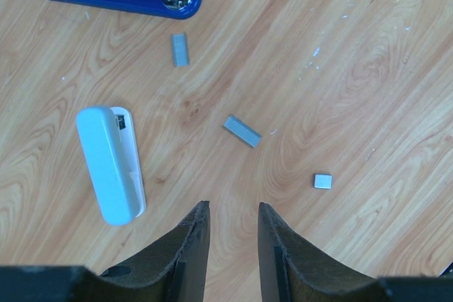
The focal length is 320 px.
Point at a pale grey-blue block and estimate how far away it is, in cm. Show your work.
Pixel: (239, 130)
Opposite edges: (226, 120), (258, 142)
Apparent size = √((258 - 226)² + (142 - 120)²) = 39 px
True size ≈ 3.6 cm
Depth = focal length × true size / apparent size = 320 × 3.6 / 39 = 29.5 cm
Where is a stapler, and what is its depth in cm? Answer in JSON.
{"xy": [173, 3], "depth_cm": 28.6}
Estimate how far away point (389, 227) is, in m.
0.292
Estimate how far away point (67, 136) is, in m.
0.321
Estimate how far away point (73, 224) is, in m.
0.329
